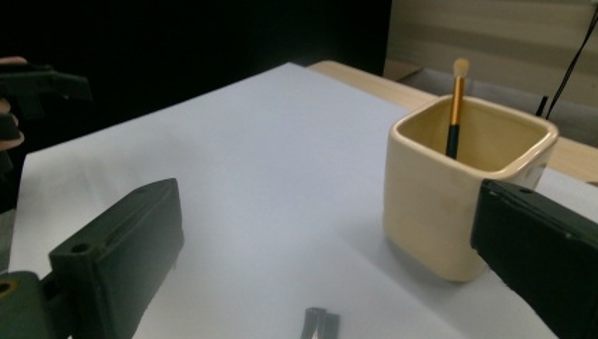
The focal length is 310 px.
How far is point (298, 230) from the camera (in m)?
0.293
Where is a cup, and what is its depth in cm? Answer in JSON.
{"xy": [507, 139], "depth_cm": 21.9}
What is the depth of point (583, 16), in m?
1.030
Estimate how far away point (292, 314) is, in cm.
23.0
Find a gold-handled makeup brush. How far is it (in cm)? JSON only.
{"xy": [461, 64], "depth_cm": 22.5}
